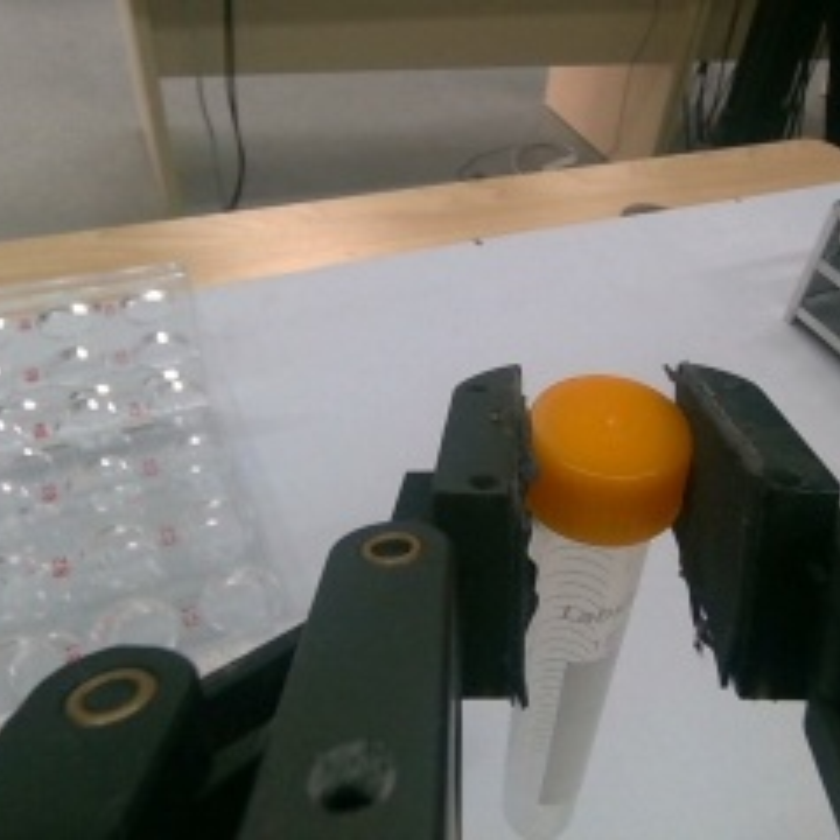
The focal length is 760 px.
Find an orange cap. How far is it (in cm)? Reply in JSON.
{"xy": [610, 435], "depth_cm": 9.5}
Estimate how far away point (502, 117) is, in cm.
217.5
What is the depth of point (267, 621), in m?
0.174
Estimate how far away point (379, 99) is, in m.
2.154
